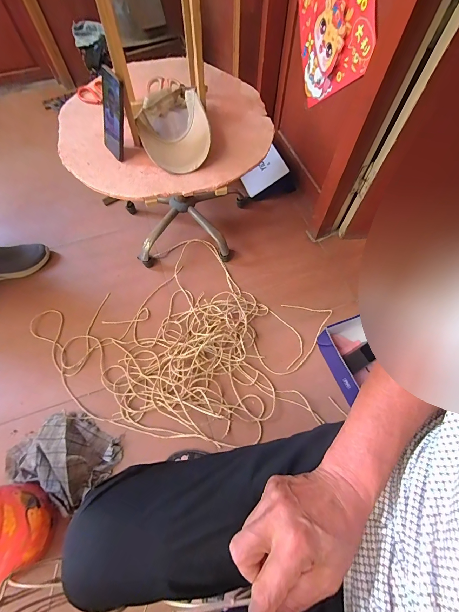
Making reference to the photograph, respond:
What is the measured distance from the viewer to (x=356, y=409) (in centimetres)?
32.7

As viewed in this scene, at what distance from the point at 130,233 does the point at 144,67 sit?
0.504 meters

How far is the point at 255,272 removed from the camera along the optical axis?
38.73 inches

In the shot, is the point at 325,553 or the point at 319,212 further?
the point at 319,212

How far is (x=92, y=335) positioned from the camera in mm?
868

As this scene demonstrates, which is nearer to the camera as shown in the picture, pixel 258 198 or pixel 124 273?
pixel 124 273

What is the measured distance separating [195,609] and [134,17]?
4.893ft

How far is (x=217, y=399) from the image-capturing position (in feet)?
2.546

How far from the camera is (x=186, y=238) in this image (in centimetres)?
104.2

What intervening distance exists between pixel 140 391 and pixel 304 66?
1144 millimetres

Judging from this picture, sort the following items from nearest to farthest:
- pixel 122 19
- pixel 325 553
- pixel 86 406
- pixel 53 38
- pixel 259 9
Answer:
pixel 325 553 → pixel 86 406 → pixel 259 9 → pixel 122 19 → pixel 53 38

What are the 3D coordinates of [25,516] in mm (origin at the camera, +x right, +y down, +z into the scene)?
(-434, 447, 575)

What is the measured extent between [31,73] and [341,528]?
2.110 m

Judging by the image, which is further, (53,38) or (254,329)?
(53,38)

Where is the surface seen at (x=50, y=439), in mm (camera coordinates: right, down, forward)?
(-465, 347, 702)

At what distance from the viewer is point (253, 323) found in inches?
34.73

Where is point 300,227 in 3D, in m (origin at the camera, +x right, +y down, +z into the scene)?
(0.277, -0.307, 1.059)

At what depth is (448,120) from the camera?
25.43 inches

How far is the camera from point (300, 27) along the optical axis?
2.698 ft

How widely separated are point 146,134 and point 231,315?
54.1 cm

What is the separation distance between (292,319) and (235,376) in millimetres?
266

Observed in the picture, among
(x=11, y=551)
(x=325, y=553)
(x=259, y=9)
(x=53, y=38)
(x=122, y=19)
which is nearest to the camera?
(x=325, y=553)

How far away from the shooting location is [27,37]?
1.243 metres
